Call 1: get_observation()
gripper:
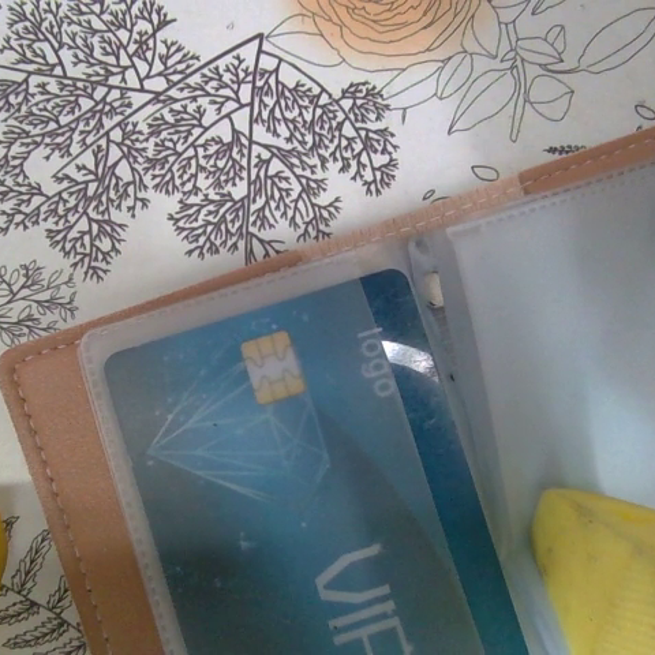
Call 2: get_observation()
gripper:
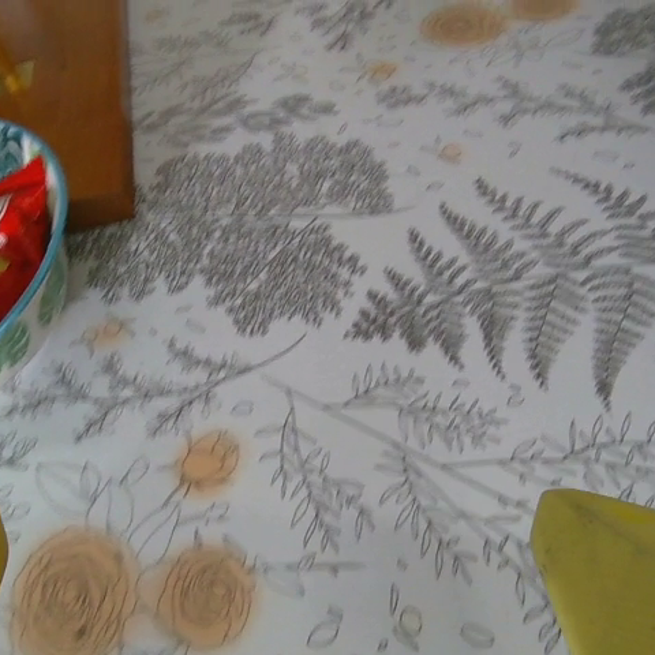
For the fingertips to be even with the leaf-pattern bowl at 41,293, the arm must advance 0.08 metres.
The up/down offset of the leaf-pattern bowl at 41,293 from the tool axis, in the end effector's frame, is 0.01 metres up.
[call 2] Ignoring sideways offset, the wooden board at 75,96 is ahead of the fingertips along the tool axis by 0.22 metres.
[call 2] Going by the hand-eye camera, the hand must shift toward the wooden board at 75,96 up.
